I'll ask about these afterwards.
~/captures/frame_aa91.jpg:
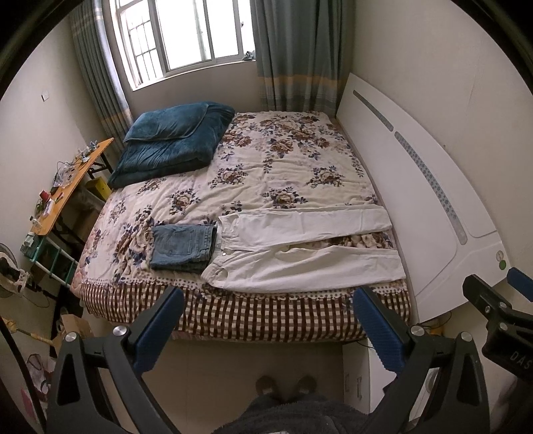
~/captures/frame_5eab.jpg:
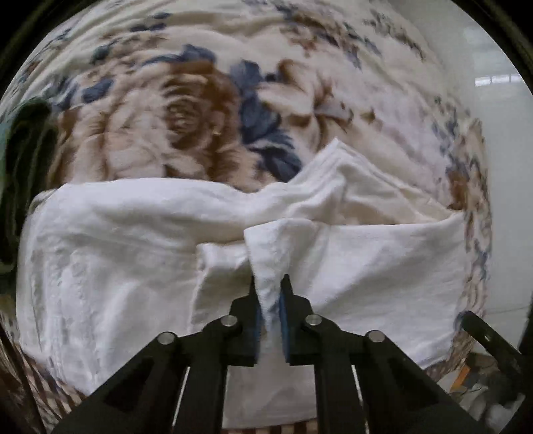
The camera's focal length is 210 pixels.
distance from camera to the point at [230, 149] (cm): 15.5
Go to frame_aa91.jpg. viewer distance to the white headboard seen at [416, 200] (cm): 74.9
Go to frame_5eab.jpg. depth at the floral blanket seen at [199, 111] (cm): 15.1
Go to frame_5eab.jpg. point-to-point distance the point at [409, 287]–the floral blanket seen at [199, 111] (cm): 24.2
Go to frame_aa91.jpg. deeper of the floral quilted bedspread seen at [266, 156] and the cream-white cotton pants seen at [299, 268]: floral quilted bedspread
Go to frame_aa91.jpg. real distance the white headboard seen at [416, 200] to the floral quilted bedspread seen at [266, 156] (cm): 89.6
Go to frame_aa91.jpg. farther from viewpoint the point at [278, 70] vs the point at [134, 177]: point at [278, 70]
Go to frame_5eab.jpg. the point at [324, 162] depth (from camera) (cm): 15.7
